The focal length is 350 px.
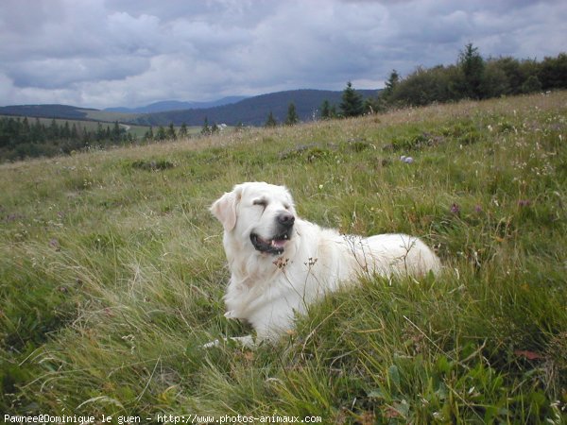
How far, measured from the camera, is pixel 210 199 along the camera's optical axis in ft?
20.8

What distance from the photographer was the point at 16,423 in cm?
230

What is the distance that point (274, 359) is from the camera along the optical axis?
2.53m

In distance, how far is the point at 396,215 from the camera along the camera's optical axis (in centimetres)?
419

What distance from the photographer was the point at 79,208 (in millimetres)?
7191

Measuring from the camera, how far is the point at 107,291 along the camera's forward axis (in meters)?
3.60

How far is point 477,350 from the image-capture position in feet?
5.87

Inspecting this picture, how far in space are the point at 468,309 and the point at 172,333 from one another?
222cm

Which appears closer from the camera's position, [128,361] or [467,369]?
[467,369]

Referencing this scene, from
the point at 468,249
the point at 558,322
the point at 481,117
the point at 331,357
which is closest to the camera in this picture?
the point at 558,322

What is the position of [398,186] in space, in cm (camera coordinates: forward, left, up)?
(474, -154, 35)

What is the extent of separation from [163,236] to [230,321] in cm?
223

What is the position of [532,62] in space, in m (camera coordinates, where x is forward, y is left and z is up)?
(38.91, -27.41, 16.49)

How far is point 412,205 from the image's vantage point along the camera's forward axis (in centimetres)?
427

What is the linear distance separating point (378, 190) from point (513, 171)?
171cm

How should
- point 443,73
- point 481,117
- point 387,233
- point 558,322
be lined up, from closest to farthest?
1. point 558,322
2. point 387,233
3. point 481,117
4. point 443,73

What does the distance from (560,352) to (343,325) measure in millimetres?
1184

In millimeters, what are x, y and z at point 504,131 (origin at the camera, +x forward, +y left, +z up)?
(7059, -4406, 1613)

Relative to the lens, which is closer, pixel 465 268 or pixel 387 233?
pixel 465 268

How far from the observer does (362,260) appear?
3.33 meters

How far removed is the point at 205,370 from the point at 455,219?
118 inches

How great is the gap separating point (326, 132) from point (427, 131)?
3.07 meters

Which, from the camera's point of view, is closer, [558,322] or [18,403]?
[558,322]
